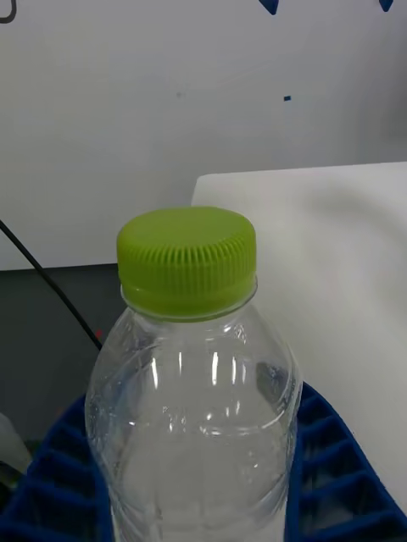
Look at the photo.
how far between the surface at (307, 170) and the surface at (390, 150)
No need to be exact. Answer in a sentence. I get 43 inches.
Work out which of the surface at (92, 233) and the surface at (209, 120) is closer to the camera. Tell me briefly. The surface at (209, 120).
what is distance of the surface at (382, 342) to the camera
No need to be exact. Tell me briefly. Approximately 13 inches.
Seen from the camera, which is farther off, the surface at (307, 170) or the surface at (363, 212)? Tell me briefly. Farther: the surface at (307, 170)
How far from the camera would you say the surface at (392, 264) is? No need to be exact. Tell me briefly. Estimated at 17 inches.
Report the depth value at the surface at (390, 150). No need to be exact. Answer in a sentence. Its depth is about 64 inches.
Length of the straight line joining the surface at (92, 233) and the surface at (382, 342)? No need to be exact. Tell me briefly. Close to 68 inches.
